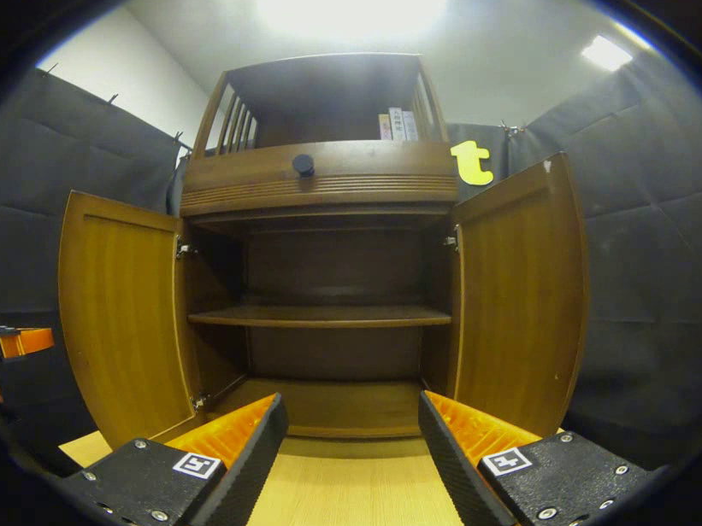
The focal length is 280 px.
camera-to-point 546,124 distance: 33.1 in
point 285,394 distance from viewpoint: 26.6 in
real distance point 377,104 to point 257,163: 22.9 in
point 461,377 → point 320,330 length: 19.6 in
